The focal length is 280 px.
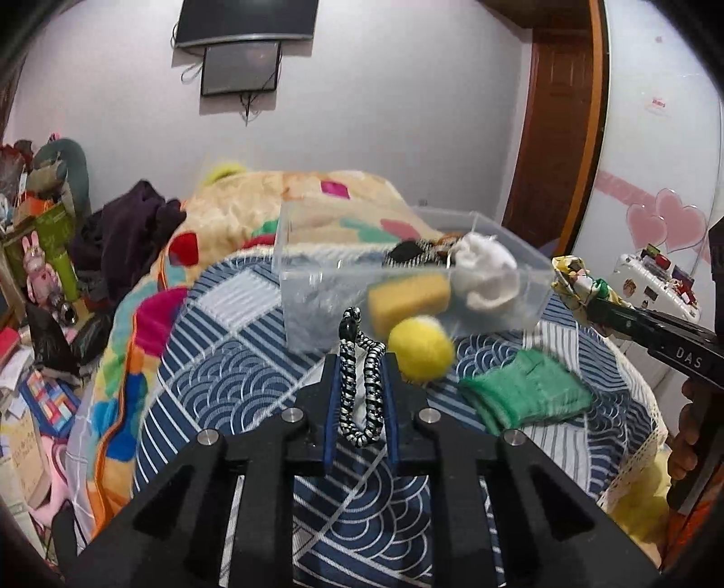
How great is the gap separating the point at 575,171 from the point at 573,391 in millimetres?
2006

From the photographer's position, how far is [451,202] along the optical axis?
1.972 meters

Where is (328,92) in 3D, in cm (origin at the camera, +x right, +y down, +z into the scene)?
(-18.2, -108.9, 121.7)

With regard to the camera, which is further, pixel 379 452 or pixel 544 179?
pixel 544 179

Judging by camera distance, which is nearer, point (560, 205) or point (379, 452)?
point (379, 452)

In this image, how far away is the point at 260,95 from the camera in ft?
3.599

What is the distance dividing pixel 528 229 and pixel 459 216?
2011 mm

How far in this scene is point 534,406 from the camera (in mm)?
155

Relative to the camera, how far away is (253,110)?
1131 mm

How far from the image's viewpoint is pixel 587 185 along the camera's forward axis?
2.972 ft

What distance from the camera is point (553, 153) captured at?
1501mm

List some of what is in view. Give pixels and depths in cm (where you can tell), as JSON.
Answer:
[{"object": "rumpled white cloth", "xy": [487, 271], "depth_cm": 19.5}, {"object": "folded green knitted cloth", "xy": [527, 391], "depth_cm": 16.5}, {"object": "fuzzy yellow ball", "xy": [420, 350], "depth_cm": 17.1}, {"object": "clear plastic bin", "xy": [316, 281]}, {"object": "braided black-and-white hair tie", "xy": [359, 393]}]

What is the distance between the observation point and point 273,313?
0.237 meters

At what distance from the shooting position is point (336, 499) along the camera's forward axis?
11.7 centimetres

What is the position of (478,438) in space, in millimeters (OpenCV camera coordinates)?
(34, 42, 67)

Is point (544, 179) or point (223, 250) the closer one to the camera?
point (223, 250)

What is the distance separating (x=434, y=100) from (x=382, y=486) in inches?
76.13

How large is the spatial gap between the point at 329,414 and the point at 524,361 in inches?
6.78
